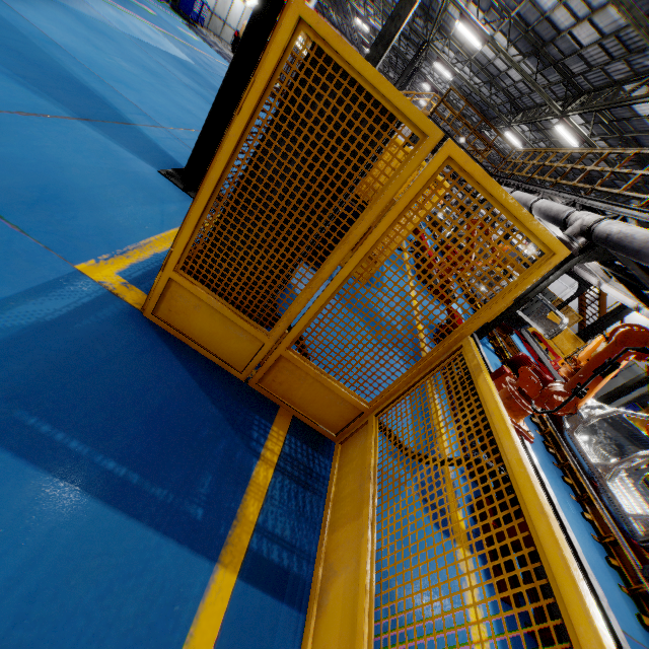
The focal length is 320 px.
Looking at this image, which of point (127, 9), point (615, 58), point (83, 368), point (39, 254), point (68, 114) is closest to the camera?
point (83, 368)

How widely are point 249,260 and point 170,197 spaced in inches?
105

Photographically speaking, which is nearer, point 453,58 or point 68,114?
point 68,114

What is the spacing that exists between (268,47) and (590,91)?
19.6 m

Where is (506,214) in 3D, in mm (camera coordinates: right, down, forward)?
(1042, -630, 1858)

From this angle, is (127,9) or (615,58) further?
(615,58)

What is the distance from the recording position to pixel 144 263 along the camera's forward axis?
302 centimetres

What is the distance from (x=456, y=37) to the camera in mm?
20016

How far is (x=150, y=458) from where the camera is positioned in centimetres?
191

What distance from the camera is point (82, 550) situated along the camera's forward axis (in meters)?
1.48

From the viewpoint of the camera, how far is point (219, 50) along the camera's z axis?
1948cm

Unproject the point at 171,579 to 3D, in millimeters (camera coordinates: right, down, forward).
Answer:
(-750, 1253, 1595)

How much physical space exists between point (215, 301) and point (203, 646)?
75.4 inches

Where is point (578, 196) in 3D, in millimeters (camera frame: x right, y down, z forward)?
(6587, -3326, 8414)

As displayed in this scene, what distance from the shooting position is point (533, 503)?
3.90 ft

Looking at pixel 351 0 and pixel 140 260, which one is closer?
pixel 140 260

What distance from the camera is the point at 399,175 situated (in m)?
1.83

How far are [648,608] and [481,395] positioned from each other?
521 centimetres

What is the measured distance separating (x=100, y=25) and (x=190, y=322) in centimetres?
966

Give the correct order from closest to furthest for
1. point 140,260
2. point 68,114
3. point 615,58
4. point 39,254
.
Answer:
point 39,254 < point 140,260 < point 68,114 < point 615,58

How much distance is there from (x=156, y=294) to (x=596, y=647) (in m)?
2.79

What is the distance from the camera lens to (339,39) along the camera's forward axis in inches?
62.7

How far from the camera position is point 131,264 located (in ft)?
9.53
